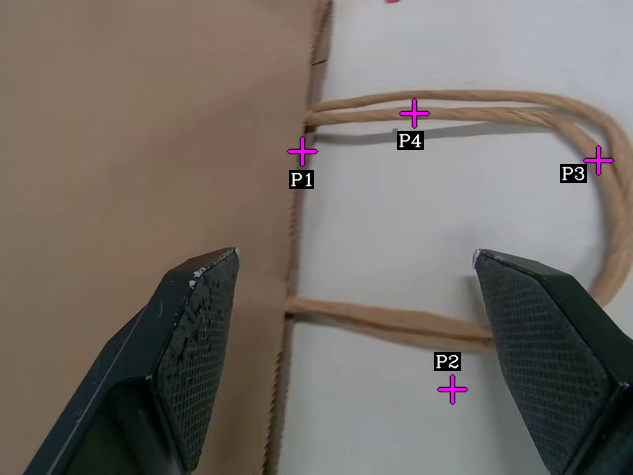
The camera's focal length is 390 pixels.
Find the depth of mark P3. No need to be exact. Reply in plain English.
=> Depth: 102mm.
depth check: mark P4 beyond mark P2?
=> yes
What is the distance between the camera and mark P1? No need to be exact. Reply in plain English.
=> I'd estimate 149mm.
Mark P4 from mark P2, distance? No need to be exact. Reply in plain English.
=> It comes to 87mm.
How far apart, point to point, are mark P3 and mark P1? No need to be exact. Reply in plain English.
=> ~94mm
